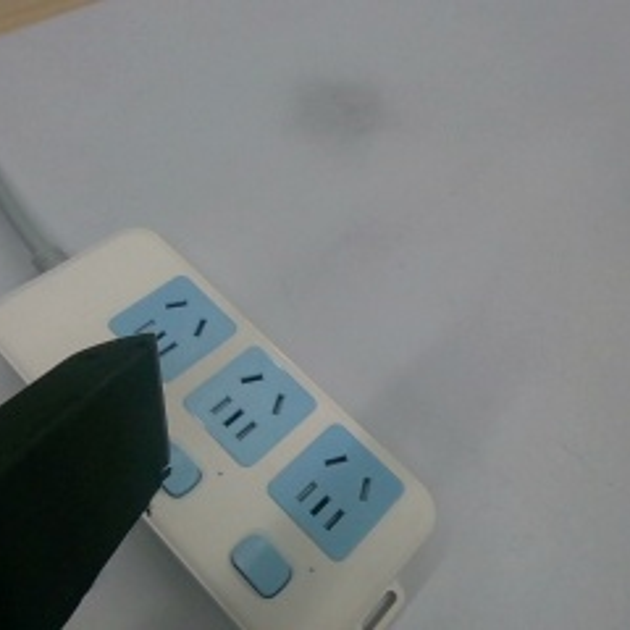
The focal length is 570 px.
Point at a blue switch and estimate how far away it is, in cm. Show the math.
Position in the image: (258, 560)
Opposite edges: (241, 542), (282, 589)
Span in the image = √((282 − 241)² + (589 − 542)²) = 62 px
Real span ≈ 1.9 cm
Depth = focal length × real span / span in the image = 570 × 1.9 / 62 = 17.5 cm
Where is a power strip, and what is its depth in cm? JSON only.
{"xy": [292, 513], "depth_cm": 18.1}
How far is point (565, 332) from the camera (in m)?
0.276
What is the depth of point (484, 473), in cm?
23.1
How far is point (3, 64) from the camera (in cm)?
30.2
